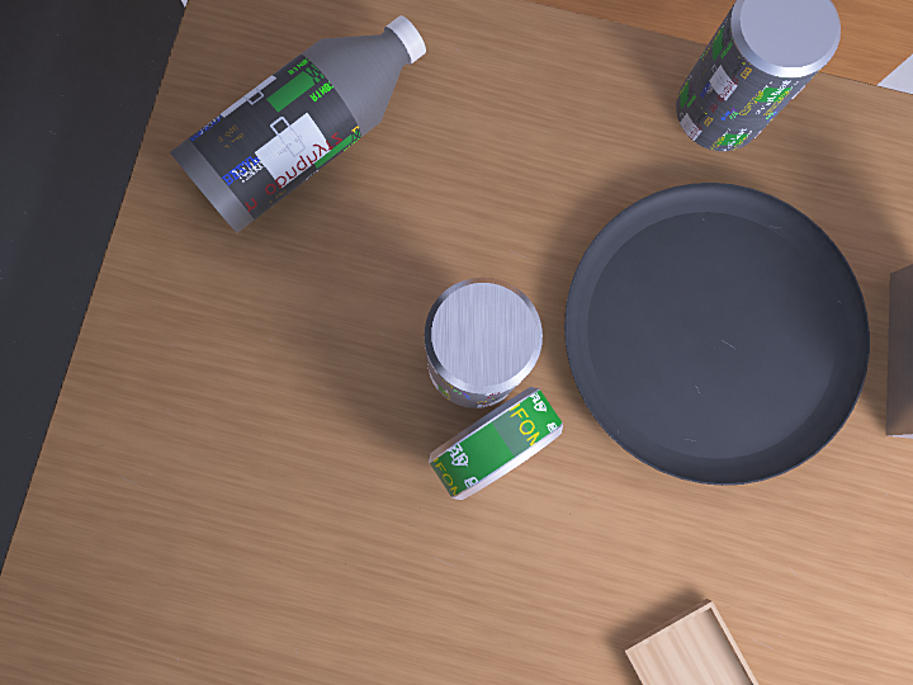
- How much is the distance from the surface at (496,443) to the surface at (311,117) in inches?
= 10
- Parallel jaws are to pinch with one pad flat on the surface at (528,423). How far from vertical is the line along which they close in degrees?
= 29
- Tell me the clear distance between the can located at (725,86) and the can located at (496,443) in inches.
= 9
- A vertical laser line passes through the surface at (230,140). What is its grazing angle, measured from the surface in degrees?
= 85
